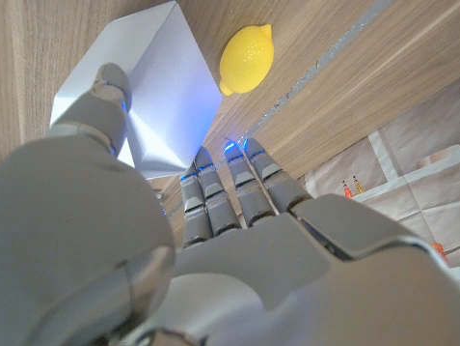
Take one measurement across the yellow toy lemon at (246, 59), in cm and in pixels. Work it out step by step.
Physical size: about 6.2 cm
Edges: (221, 59), (272, 59)
Apparent size = 272 - 221 = 51 px
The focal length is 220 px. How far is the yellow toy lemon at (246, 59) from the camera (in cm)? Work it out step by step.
Depth = focal length * physical size / apparent size = 220 * 6.2 / 51 = 26.7 cm
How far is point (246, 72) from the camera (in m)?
0.260
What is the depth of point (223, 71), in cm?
27.5
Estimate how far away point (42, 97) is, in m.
0.306
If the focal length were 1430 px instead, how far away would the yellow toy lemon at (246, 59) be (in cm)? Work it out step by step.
Depth = focal length * physical size / apparent size = 1430 * 6.2 / 51 = 173.8 cm
